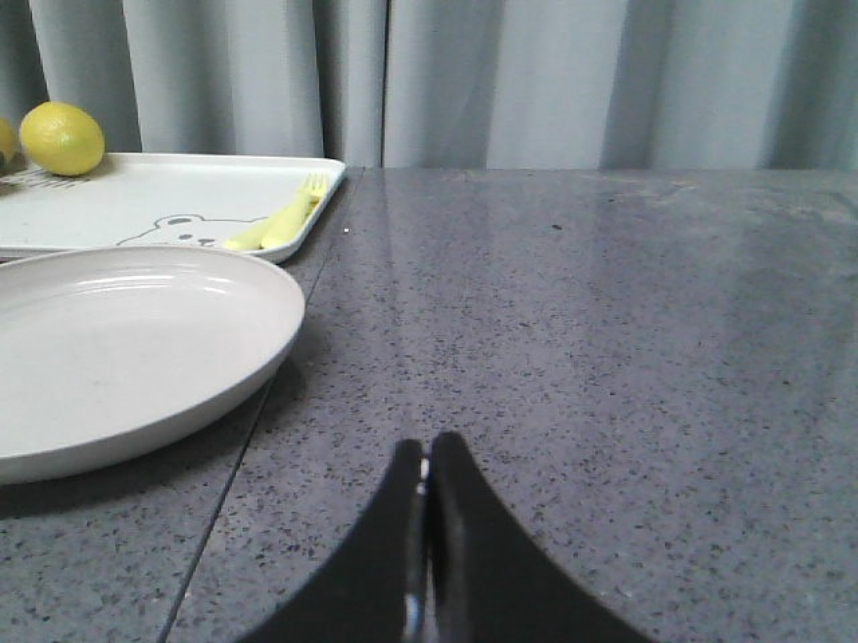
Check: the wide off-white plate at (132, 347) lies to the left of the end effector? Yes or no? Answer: Yes
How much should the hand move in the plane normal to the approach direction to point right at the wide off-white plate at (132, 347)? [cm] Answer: Left: 14.9 centimetres, down: 6.3 centimetres
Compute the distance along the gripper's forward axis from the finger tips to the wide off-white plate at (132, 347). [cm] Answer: Around 20.0 centimetres
